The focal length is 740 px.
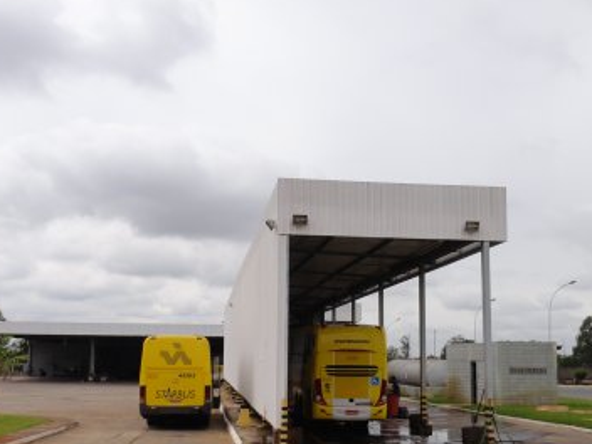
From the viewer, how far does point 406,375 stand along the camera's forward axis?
4914 cm

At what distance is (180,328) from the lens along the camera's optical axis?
218ft

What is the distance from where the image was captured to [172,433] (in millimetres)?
20815

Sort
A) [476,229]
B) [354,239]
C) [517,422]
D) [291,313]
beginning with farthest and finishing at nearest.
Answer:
1. [291,313]
2. [517,422]
3. [354,239]
4. [476,229]

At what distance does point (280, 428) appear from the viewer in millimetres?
16648

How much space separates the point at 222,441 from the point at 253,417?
7543mm

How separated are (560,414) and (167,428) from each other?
585 inches

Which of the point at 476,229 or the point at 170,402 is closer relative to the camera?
the point at 476,229

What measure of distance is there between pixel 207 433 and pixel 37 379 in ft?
192

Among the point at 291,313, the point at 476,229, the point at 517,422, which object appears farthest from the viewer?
the point at 291,313

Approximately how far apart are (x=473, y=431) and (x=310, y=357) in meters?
5.65

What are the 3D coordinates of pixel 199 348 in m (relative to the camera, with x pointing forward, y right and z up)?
(22.59, -2.96, -3.91)

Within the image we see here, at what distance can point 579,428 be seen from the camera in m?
22.6

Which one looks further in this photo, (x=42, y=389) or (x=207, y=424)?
(x=42, y=389)

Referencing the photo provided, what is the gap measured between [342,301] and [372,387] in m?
20.1

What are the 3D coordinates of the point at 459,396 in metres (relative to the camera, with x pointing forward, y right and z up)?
(37.25, 8.35, -8.88)

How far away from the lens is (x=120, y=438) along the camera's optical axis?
19.2 meters

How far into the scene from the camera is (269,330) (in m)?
18.1

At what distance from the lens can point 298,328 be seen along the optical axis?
89.8 feet

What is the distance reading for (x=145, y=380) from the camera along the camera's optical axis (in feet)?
72.2

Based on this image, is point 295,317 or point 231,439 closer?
point 231,439

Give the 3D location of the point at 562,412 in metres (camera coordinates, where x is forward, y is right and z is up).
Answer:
(28.78, 10.51, -7.54)

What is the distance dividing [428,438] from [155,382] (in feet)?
26.8
